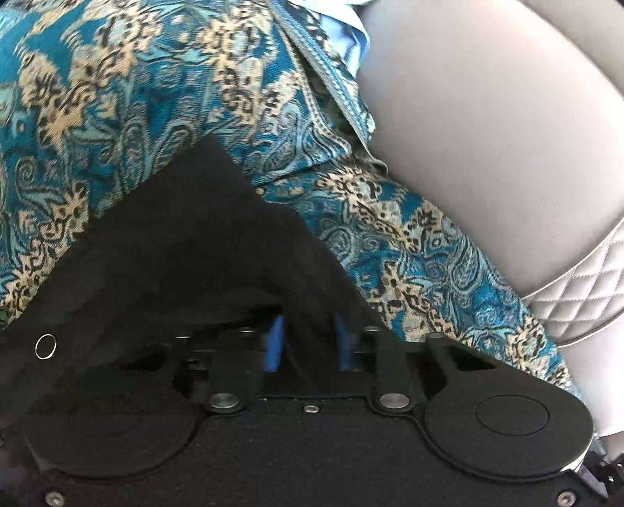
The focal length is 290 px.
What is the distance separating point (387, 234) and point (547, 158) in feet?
0.516

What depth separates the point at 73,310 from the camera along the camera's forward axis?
12.3cm

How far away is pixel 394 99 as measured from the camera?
0.783ft

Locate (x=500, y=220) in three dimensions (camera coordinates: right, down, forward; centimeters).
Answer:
(16.8, -2.1, 21.6)

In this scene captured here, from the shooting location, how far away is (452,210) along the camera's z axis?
244 mm

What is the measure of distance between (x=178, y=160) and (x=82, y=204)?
6.8cm

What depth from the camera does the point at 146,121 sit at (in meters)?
0.149

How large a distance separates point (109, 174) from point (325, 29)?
21.0 centimetres

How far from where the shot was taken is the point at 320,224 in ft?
0.702

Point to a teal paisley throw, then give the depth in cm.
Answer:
(116, 97), 13.2 cm

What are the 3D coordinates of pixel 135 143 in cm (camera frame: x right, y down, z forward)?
(-10.8, -6.3, 14.9)

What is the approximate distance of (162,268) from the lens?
0.147 m

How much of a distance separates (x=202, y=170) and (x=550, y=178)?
0.862ft

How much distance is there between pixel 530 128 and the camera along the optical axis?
0.173 m

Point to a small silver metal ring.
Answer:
[45,345]

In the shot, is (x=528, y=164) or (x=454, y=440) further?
(x=528, y=164)

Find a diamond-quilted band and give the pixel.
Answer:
(577,296)

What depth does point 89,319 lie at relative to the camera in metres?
0.126

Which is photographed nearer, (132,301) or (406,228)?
(132,301)
